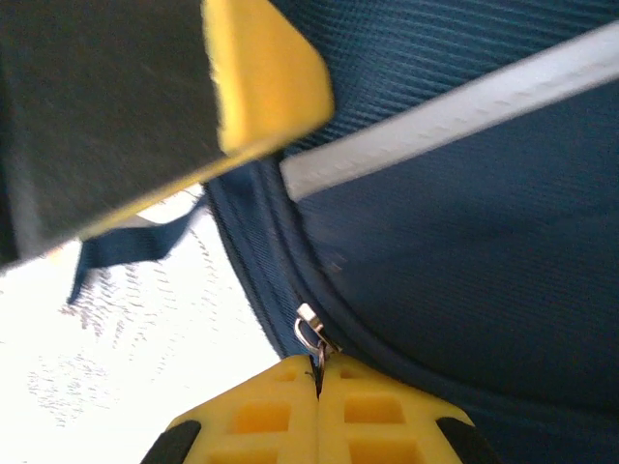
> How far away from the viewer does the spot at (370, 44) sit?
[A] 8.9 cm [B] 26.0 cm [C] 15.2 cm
A
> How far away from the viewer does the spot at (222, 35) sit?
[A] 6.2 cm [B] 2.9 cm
A
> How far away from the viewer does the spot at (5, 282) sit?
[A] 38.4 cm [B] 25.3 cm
B
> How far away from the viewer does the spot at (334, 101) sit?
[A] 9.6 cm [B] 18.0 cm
A
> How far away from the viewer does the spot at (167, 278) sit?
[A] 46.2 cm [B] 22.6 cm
B
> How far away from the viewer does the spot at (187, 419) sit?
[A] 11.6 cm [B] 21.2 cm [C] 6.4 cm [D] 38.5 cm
C
